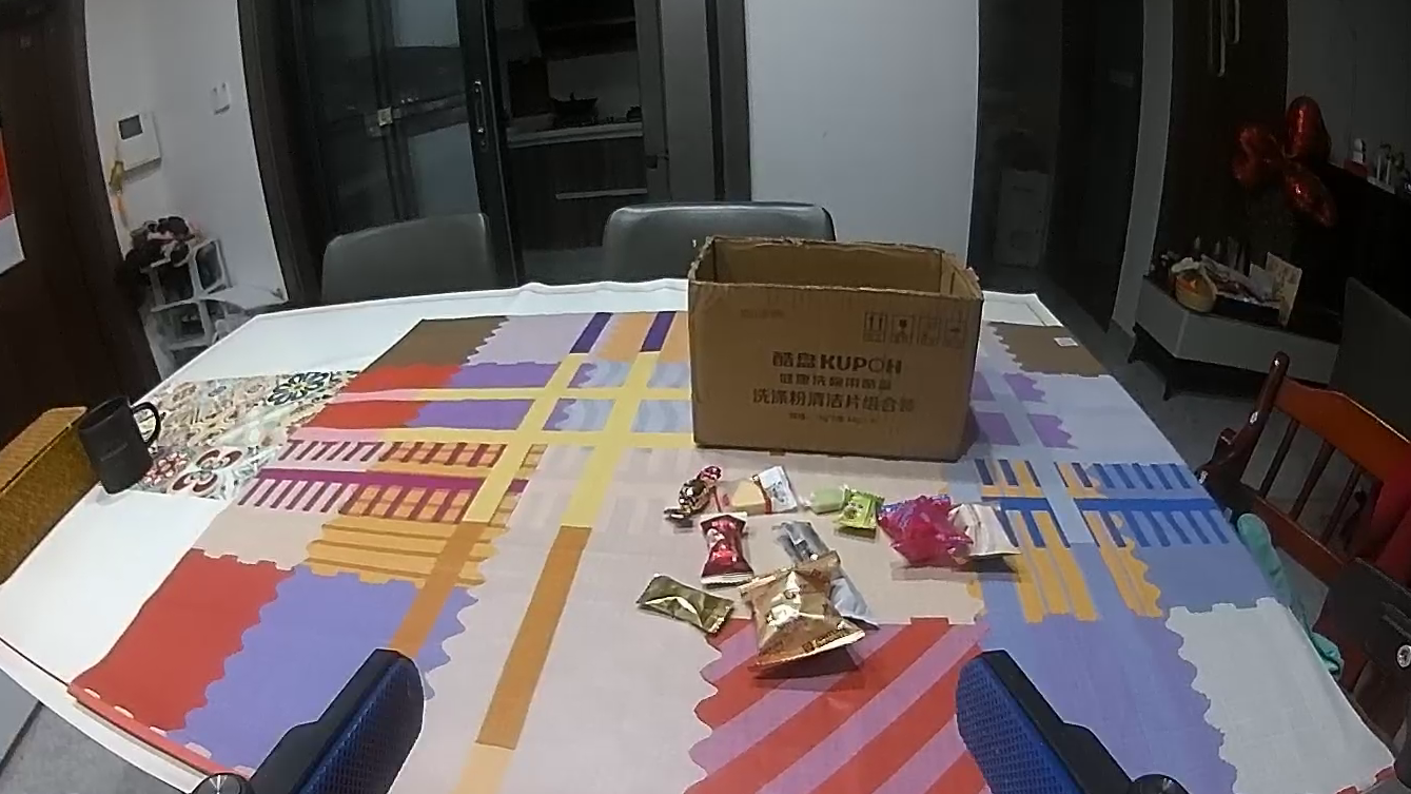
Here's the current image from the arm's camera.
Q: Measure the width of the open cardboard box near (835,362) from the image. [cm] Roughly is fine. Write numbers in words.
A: Twenty-three centimetres
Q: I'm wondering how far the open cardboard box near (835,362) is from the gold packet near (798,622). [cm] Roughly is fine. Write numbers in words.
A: Twenty-three centimetres
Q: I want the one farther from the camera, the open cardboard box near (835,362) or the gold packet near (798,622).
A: The open cardboard box
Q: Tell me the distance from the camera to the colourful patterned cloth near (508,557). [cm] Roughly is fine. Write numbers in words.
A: Forty-six centimetres
